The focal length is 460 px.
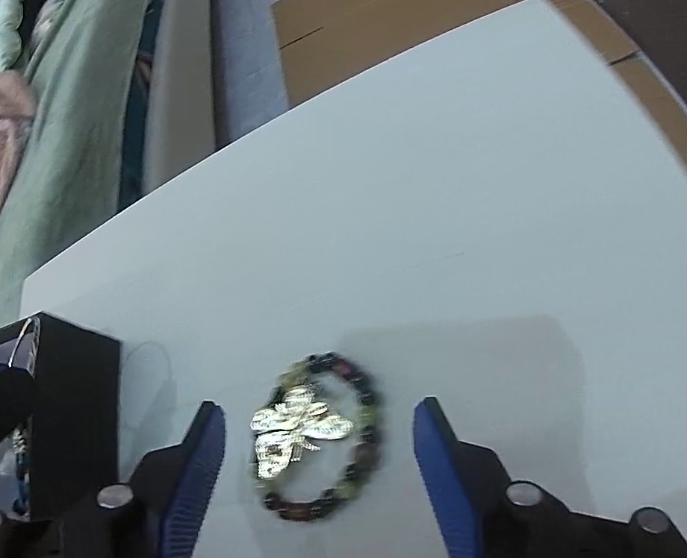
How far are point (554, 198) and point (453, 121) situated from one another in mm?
64

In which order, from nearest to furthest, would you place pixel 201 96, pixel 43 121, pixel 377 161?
1. pixel 377 161
2. pixel 43 121
3. pixel 201 96

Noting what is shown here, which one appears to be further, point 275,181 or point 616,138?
point 275,181

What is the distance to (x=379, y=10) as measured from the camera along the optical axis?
0.948 m

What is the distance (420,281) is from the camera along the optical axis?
18.8 cm

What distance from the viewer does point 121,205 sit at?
529 millimetres

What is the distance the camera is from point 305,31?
103.0 centimetres

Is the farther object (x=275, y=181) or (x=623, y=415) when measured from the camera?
(x=275, y=181)

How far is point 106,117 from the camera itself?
1.790 ft

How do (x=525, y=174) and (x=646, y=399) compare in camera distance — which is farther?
(x=525, y=174)

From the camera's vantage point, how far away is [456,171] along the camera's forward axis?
0.198 meters

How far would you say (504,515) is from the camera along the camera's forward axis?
73 mm

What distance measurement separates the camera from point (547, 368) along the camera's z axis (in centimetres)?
15.4

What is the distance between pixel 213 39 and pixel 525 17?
1.263m

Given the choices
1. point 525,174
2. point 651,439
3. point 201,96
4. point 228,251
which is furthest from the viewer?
point 201,96

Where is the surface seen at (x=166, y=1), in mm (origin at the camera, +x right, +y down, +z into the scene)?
(-406, -660, 878)

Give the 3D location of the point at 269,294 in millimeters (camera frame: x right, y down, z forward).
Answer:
(-35, 7, 219)

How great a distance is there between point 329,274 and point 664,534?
170 millimetres

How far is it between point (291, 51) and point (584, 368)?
42.39 inches

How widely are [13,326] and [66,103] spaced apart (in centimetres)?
41.1

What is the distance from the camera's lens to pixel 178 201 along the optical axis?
275 mm

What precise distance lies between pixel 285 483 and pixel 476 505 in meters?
0.125

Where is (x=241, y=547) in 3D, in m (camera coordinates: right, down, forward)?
(-0.045, 0.122, 0.178)
